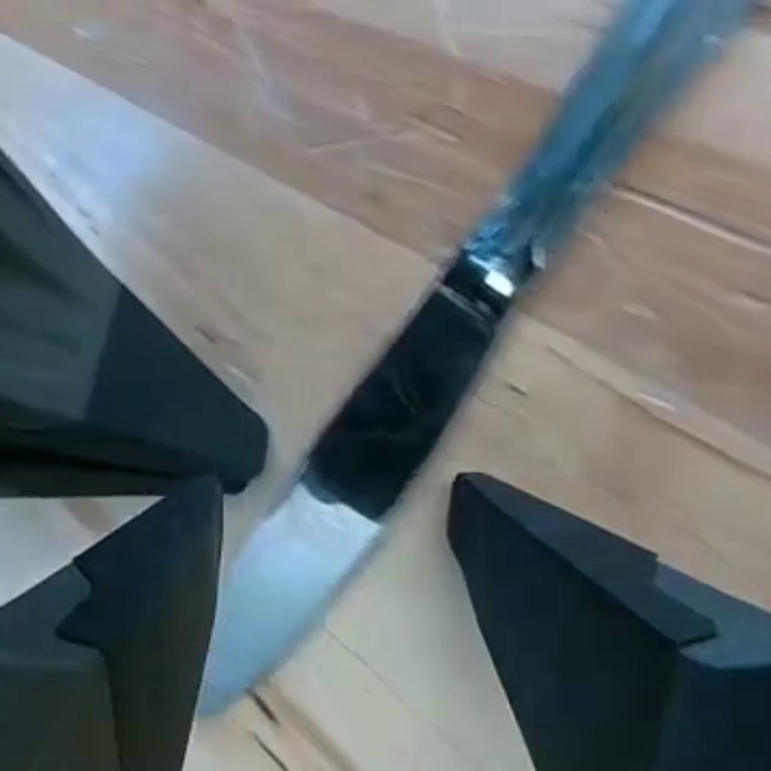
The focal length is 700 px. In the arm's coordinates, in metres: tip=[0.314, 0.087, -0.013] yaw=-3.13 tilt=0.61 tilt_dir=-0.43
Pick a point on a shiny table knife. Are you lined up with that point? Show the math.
Shiny table knife: at (310, 546)
Where the gripper would land if lowered straight down: (366, 502)
Offset right in the image ≈ -0.010 m
Offset up in the image ≈ -0.009 m
Image right, in the arm's axes = (cos(yaw), sin(yaw)) = (cos(-3.13), sin(-3.13)) = (-1.000, -0.012)
Image up, in the arm's axes = (-sin(yaw), cos(yaw)) = (0.012, -1.000)
Move = offset right * image right + offset up * image up = -0.010 * (-1.000, -0.012) + (-0.009) * (0.012, -1.000) = (0.010, 0.009) m
Goal = tip + move = (0.314, 0.087) + (0.010, 0.009) = (0.324, 0.096) m
Length of the move = sqrt(0.010^2 + 0.009^2) = 0.013 m
Lined up (within 0.02 m)? 0.013 < 0.02, so yes
